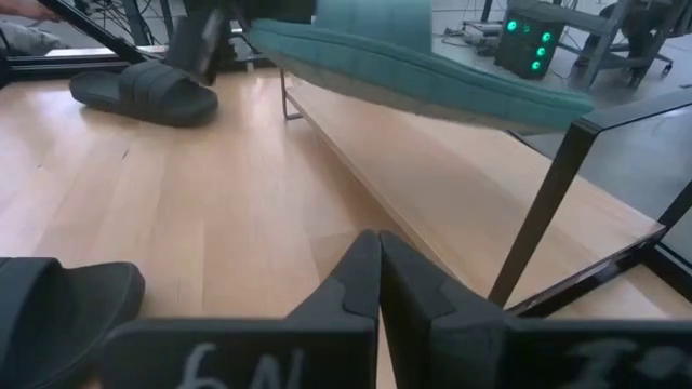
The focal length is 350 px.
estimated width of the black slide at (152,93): 3.5 inches.
